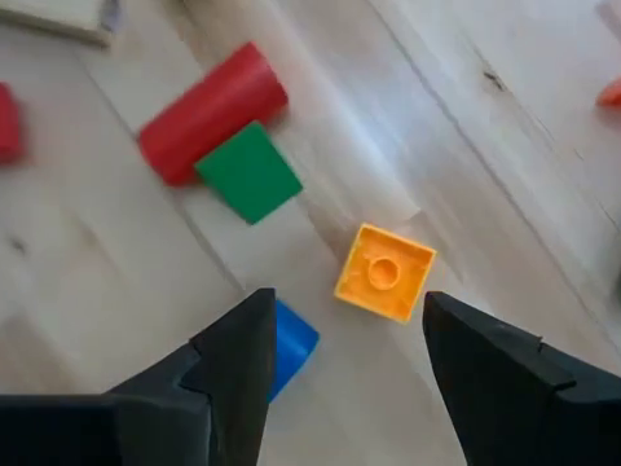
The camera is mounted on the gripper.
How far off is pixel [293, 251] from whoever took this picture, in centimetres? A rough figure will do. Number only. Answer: 19
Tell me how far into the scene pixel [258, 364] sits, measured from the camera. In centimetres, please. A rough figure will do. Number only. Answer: 8
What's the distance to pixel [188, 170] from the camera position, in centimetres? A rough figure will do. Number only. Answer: 17
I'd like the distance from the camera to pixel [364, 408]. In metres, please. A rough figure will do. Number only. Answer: 0.19
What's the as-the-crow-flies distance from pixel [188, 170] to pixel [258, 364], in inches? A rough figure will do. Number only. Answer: 4
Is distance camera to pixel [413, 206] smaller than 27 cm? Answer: yes
